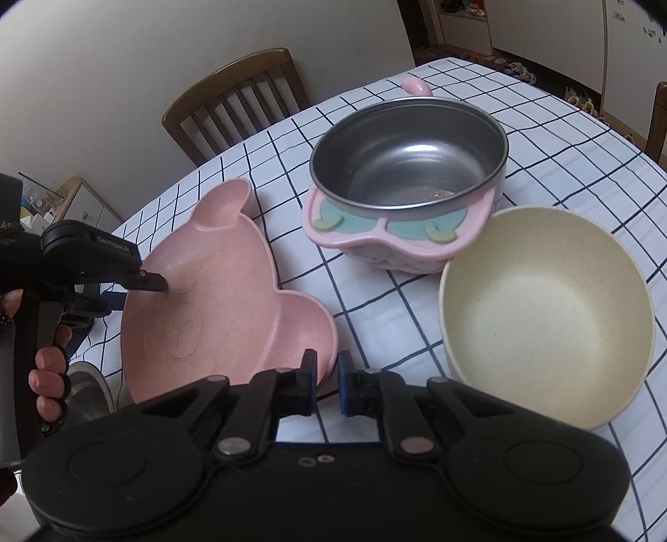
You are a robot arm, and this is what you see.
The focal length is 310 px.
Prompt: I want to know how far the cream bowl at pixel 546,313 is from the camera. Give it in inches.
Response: ~6.0 inches

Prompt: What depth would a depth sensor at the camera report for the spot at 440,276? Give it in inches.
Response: ~7.6 inches

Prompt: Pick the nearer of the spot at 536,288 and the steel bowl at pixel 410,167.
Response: the spot at 536,288

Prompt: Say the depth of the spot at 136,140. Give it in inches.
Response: ~32.6 inches

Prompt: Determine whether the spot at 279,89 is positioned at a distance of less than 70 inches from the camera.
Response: yep

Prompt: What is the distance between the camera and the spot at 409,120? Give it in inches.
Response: ~8.0 inches

